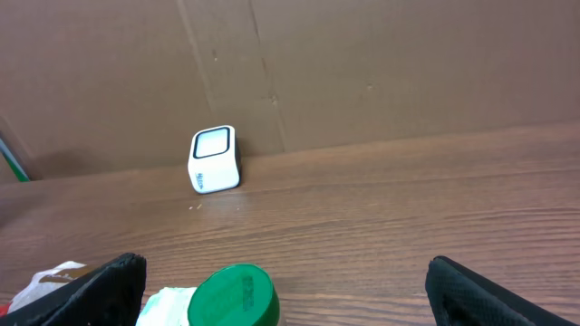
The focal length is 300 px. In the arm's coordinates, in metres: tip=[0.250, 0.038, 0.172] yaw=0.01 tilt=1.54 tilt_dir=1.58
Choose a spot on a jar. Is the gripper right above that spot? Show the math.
Jar: at (234, 299)
Where the gripper would land: below the image
Gap right in the image: about -0.062 m
Gap up in the image: about 0.081 m
Image right, in the arm's axes = (cos(yaw), sin(yaw)) = (cos(0.01), sin(0.01)) = (1.000, 0.010)
Image up, in the arm's axes = (-sin(yaw), cos(yaw)) = (-0.010, 1.000)
Move = gap right * image right + gap up * image up = -0.062 * (1.000, 0.010) + 0.081 * (-0.010, 1.000) = (-0.063, 0.080) m
Goal = tip + move = (0.250, 0.038) + (-0.063, 0.080) = (0.187, 0.118) m
Length of the move = sqrt((-0.063)^2 + 0.080^2) = 0.102 m
Lined up (within 0.02 m)? 0.102 >= 0.02, so no
